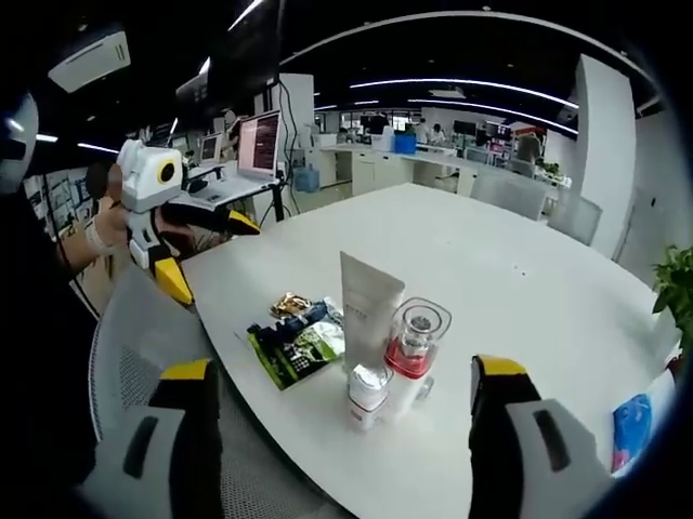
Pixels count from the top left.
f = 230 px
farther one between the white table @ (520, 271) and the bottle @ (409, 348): the white table
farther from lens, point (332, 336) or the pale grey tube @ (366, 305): point (332, 336)
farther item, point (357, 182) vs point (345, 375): point (357, 182)
